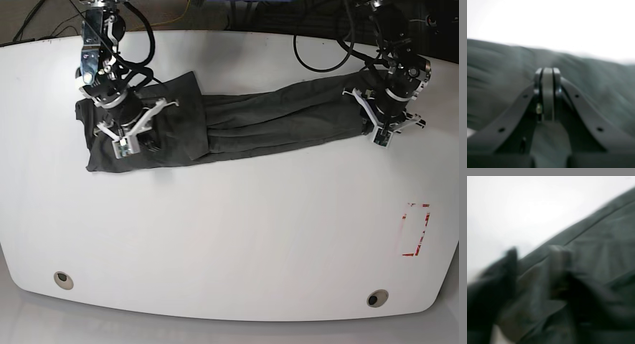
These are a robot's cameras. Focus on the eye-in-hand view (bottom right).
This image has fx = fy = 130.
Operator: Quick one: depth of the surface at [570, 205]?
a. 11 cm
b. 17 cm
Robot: b
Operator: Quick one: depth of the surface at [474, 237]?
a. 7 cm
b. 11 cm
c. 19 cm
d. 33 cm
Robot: c
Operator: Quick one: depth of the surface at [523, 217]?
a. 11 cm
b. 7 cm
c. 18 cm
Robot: c
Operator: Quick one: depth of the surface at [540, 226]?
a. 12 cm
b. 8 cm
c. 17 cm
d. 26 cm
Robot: c
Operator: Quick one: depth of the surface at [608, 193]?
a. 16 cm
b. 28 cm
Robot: a
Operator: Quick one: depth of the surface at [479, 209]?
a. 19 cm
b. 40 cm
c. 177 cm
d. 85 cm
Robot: a
